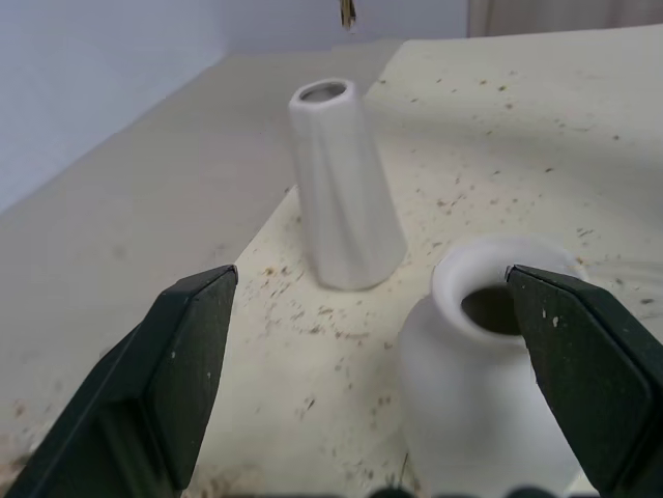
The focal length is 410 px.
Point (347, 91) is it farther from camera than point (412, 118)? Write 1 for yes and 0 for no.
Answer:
0
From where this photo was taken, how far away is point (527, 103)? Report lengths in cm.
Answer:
45.2 cm
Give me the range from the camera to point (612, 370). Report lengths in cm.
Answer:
6.6 cm
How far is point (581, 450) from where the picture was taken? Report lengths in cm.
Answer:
7.5 cm
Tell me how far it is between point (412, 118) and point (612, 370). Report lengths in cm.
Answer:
45.8 cm
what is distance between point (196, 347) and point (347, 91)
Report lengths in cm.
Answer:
19.8 cm
